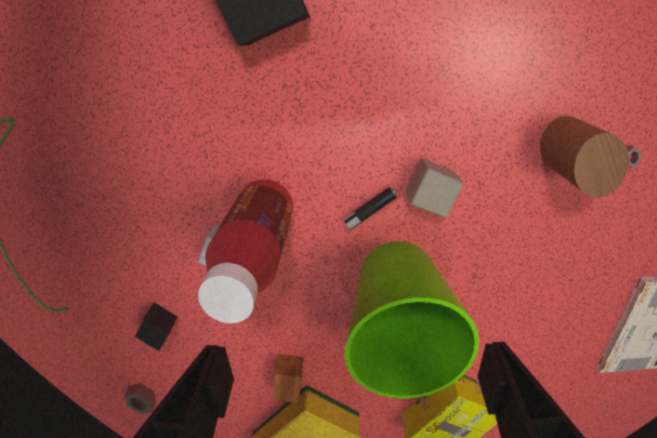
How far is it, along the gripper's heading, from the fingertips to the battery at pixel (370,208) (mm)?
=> 211mm
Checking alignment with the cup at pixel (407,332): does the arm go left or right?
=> right
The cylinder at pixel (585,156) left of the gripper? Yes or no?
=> no
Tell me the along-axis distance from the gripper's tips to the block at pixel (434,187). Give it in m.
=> 0.194m
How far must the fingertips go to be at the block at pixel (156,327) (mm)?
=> 301mm
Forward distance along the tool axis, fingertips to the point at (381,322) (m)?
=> 0.187m
